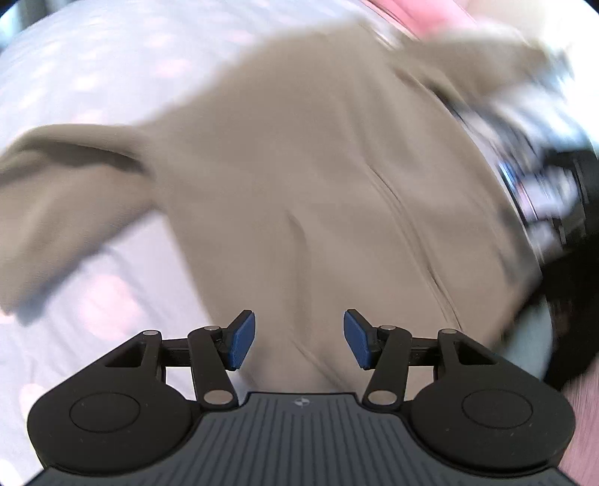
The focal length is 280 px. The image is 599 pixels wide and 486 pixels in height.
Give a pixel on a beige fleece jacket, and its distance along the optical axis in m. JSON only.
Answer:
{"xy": [299, 179], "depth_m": 0.315}

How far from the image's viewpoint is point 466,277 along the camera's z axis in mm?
331

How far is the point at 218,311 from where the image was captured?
0.250 metres

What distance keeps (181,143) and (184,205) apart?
6.8 cm

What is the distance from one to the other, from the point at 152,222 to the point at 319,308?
0.200m

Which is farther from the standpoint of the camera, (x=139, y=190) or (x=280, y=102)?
(x=280, y=102)

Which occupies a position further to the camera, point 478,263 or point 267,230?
point 478,263

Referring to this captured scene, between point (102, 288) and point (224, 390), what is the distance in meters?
0.255

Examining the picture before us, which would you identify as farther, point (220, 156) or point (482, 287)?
point (482, 287)

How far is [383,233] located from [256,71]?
26.2 cm

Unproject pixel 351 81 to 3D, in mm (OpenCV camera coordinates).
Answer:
(73, -250, 359)

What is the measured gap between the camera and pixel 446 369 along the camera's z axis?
6.6cm

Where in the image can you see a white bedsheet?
[93, 67]

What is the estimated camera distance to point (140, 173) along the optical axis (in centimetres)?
26.6

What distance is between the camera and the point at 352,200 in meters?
0.325

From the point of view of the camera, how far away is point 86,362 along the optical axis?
0.664 feet

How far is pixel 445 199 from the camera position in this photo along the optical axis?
14.30 inches

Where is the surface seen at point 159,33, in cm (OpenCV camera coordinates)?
(-32.2, -48.3, 42.0)

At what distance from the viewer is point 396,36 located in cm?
63.6
